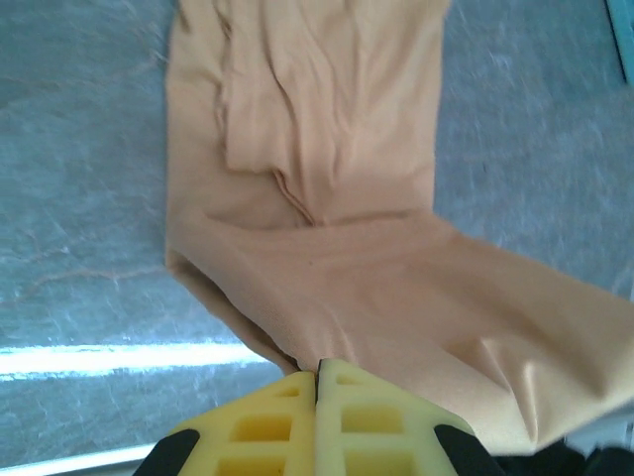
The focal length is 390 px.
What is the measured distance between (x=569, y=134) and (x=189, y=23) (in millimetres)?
417

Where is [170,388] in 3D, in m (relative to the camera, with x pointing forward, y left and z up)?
(0.254, 0.093, -0.098)

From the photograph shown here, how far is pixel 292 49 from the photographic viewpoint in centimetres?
26.6

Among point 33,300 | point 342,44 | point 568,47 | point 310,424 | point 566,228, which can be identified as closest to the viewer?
point 310,424

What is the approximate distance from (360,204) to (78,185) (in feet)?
0.61

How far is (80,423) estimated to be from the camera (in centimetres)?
23.1

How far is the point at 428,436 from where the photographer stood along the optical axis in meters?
0.06

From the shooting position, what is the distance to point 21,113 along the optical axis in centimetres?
20.0

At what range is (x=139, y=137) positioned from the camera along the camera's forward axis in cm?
22.7

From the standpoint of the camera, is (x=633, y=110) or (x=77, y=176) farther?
(x=633, y=110)

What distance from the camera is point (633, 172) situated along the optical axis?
0.52m

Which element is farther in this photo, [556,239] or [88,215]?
[556,239]

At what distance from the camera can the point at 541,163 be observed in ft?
1.37

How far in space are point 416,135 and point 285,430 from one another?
0.976ft

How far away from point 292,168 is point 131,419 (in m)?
0.20

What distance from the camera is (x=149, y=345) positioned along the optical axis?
245mm

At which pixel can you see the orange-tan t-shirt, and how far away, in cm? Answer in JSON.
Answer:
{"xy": [327, 228], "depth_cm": 27.8}

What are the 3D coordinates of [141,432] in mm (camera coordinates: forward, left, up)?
(249, 110, -125)
